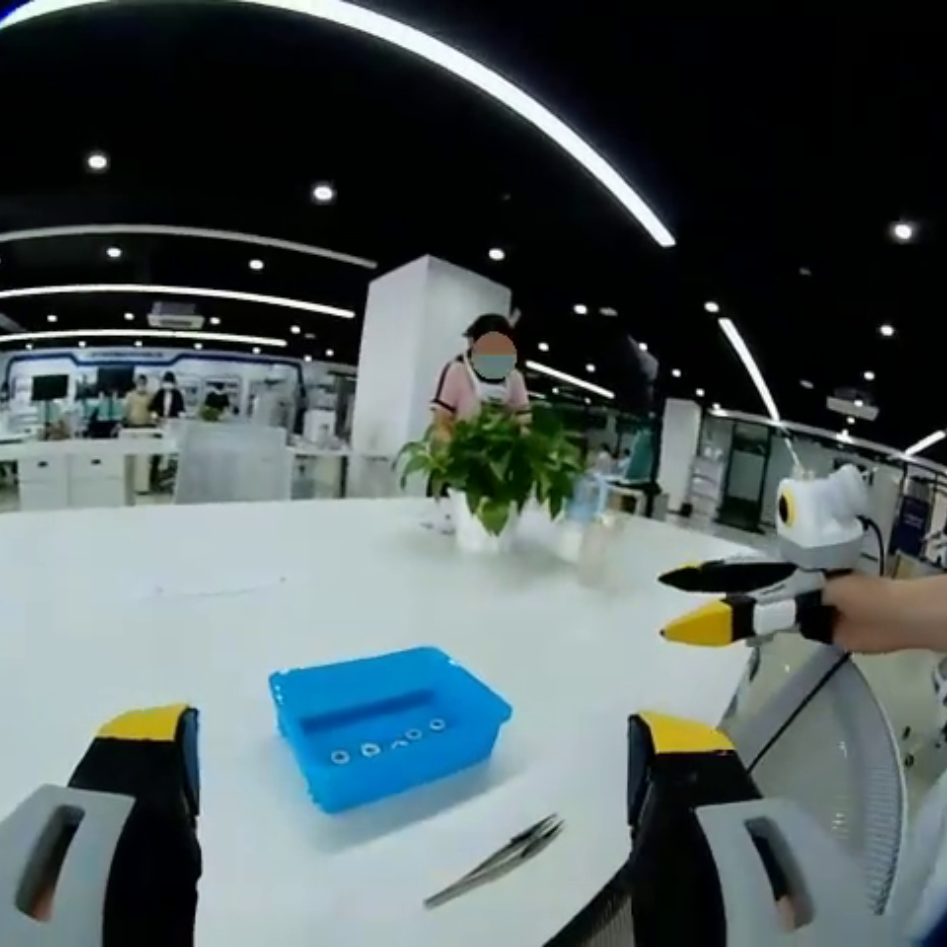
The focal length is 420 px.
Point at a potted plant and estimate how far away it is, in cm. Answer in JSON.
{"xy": [498, 462], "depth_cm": 75.1}
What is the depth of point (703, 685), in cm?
41.1
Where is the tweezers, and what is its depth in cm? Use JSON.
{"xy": [523, 847], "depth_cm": 21.4}
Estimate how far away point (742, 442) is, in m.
4.258
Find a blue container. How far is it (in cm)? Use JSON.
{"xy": [375, 728], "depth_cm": 33.4}
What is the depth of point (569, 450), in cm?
84.0
